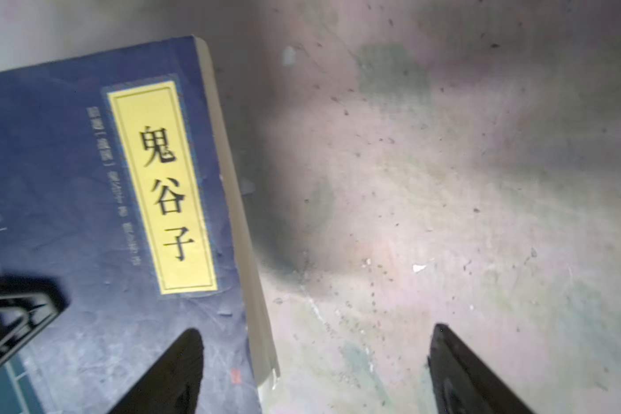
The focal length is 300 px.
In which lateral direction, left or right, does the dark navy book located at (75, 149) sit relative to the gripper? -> Left.
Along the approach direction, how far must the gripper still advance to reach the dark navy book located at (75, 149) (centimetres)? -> 5.8 centimetres.
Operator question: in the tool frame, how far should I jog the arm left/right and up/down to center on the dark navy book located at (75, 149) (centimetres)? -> 10.3 centimetres left, 3.6 centimetres up.
